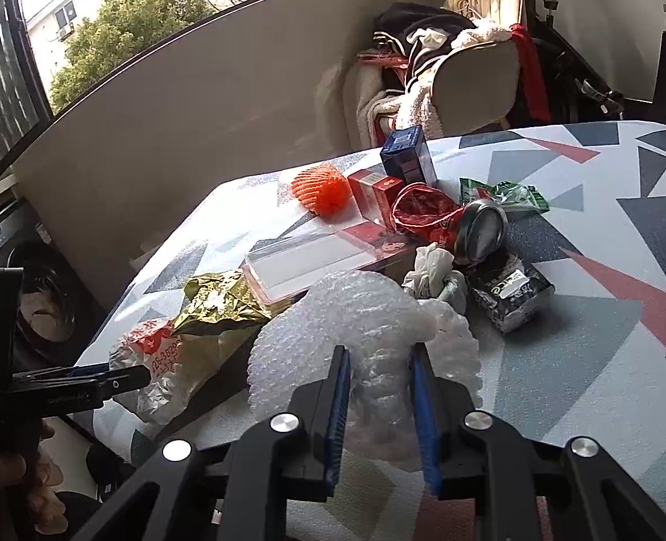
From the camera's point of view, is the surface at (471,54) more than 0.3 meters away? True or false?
true
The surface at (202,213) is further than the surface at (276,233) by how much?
My estimate is 0.192 meters.
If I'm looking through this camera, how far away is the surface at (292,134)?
Maybe 1.273 meters.
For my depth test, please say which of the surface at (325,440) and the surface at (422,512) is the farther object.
I think the surface at (422,512).
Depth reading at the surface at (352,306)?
Roughly 0.135 meters.
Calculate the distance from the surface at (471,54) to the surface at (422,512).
Roughly 0.947 meters in a straight line.
